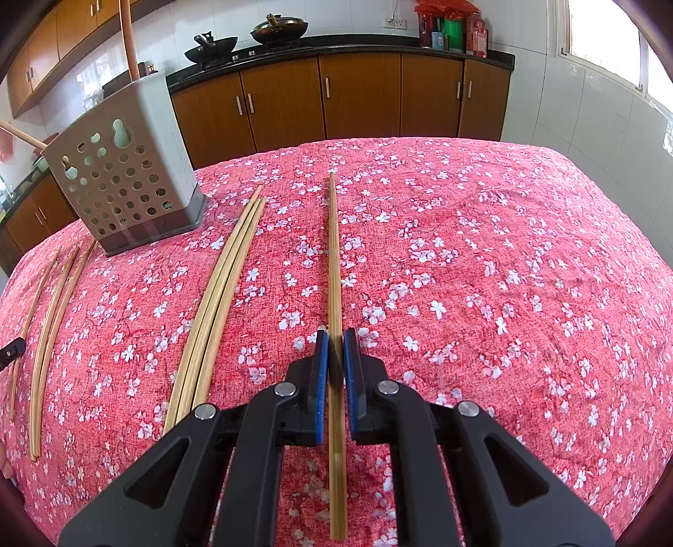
depth to the surface at (333, 474) (mm) = 88
lens-to-holder at (126, 177) distance (mm) = 152
distance between the table at (484, 261) and the holder at (126, 177) (mm) = 288
the surface at (146, 100) observed depth (mm) = 116
estimated depth of the table at (484, 261) (mm) = 161
